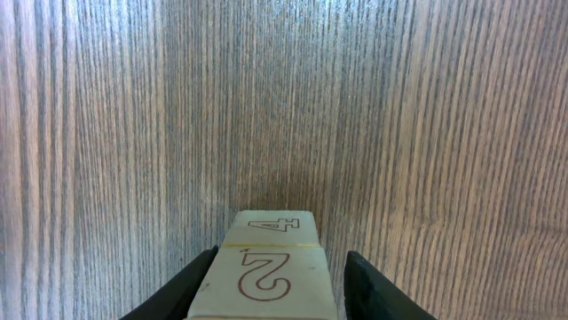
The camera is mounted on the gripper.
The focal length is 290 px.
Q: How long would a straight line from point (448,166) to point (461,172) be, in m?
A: I get 0.005 m.
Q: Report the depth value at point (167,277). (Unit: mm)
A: Roughly 122 mm.
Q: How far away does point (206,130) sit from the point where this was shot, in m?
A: I'd estimate 0.111 m.
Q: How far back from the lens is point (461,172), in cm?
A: The depth is 11.0 cm.
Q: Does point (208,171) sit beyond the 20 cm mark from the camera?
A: No
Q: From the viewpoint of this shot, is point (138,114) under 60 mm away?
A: No
